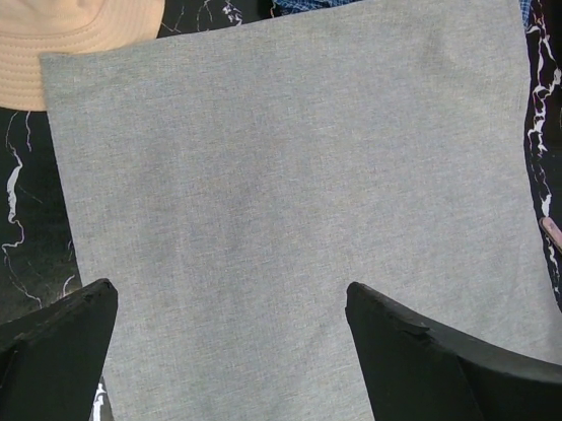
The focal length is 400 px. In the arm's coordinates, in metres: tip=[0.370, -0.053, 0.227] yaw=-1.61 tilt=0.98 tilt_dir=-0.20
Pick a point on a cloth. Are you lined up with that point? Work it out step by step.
Cloth: pixel (254, 167)
Spot straight below the gripper: (179, 280)
Error right in the image ≈ 0.068 m
Error up in the image ≈ 0.108 m
Image right, in the arm's axes = (cos(yaw), sin(yaw)) = (cos(-1.61), sin(-1.61)) = (-0.039, -0.999)
Image up, in the arm's axes = (-sin(yaw), cos(yaw)) = (0.999, -0.039)
Move = error right · image right + error up · image up = 0.068 · (-0.039, -0.999) + 0.108 · (0.999, -0.039) = (0.105, -0.072) m
Goal = tip + move = (0.370, -0.053) + (0.105, -0.072) = (0.475, -0.125) m
Distance to move = √(0.105² + (-0.072)²) = 0.127 m
Lined up (within 0.02 m)? 0.127 ≥ 0.02, so no
